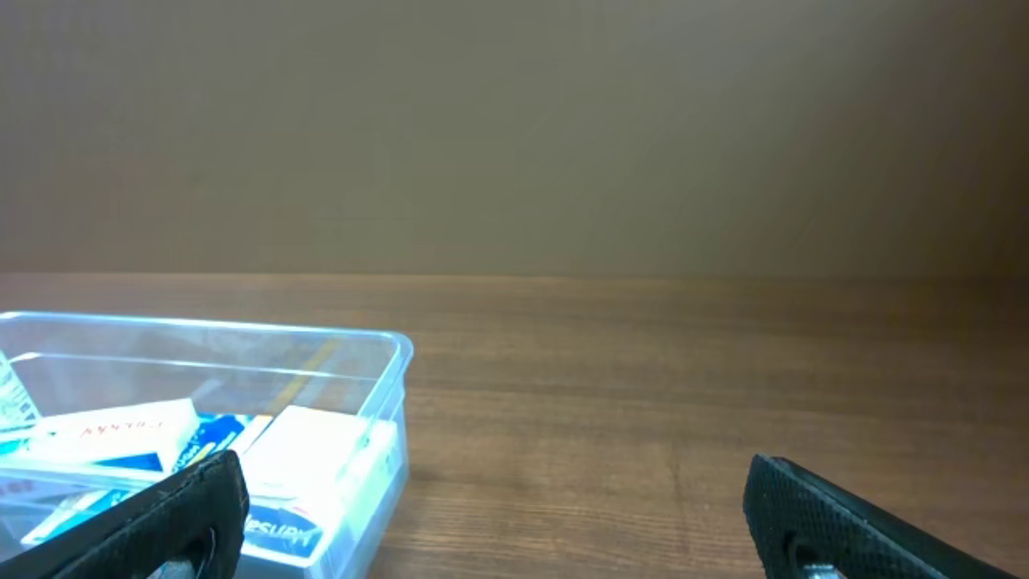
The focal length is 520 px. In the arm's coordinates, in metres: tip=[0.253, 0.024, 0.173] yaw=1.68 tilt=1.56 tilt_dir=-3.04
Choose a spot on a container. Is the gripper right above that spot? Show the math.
Container: pixel (84, 362)
Going straight down, the gripper lands: below the image
Error right in the image: about -0.313 m
Error up in the image: about 0.244 m
Image right, in the arm's axes = (cos(yaw), sin(yaw)) = (cos(1.68), sin(1.68)) = (-0.109, 0.994)
Image up, in the arm's axes = (-sin(yaw), cos(yaw)) = (-0.994, -0.109)
Move = error right * image right + error up * image up = -0.313 * (-0.109, 0.994) + 0.244 * (-0.994, -0.109) = (-0.208, -0.338) m
Target = tip + move = (0.253, 0.024) + (-0.208, -0.338) = (0.045, -0.314) m
Distance to move = sqrt((-0.208)^2 + (-0.338)^2) = 0.397 m
Lined up (within 0.02 m)? 0.397 >= 0.02, so no
